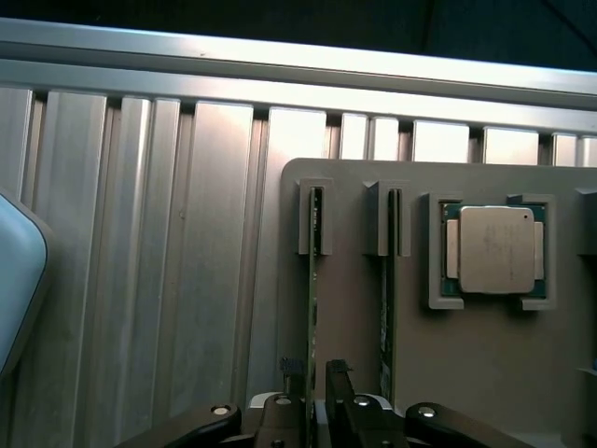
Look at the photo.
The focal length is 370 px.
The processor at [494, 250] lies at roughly 17.8 cm from the camera.
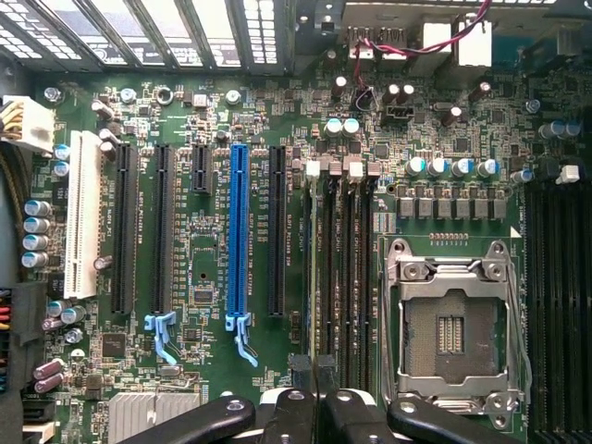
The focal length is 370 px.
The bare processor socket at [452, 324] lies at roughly 20.0 cm from the camera.
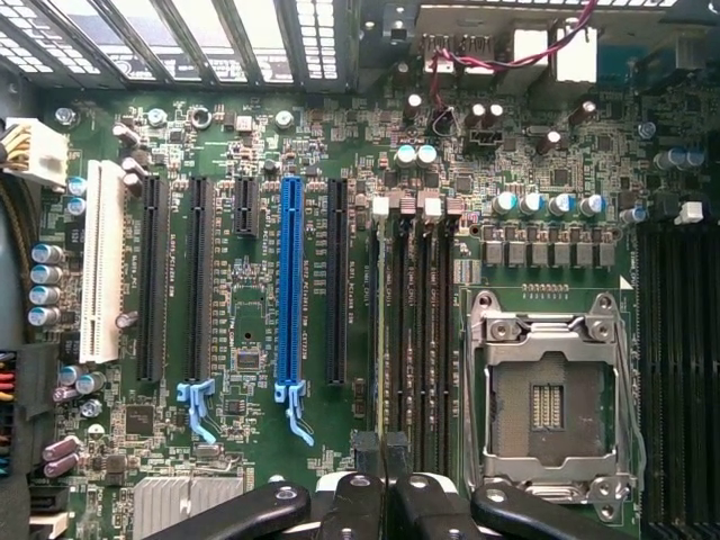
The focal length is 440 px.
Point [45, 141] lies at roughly 18.7 cm from the camera.
